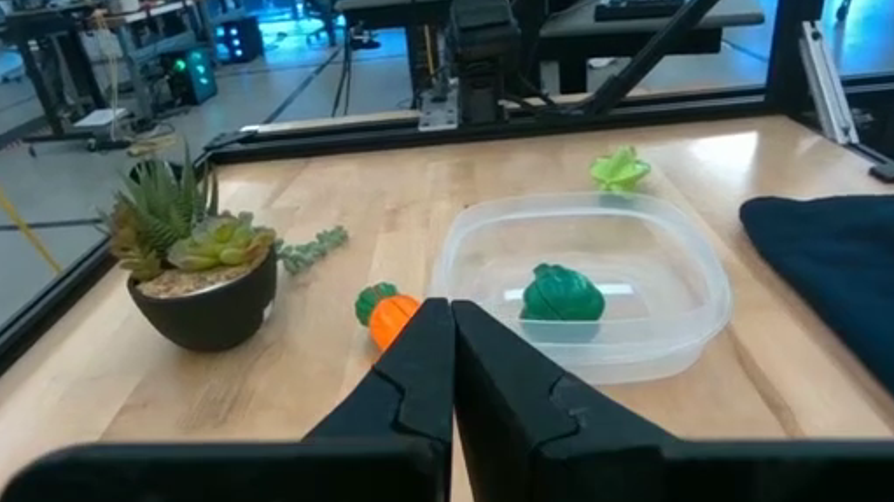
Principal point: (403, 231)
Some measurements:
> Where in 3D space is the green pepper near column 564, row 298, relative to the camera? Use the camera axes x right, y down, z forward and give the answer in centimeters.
9.2, 3.8, 32.6
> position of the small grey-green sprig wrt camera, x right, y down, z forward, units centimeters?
-8.7, 2.0, 49.4
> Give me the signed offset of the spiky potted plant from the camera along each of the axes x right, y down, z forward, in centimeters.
-13.7, 1.5, 37.7
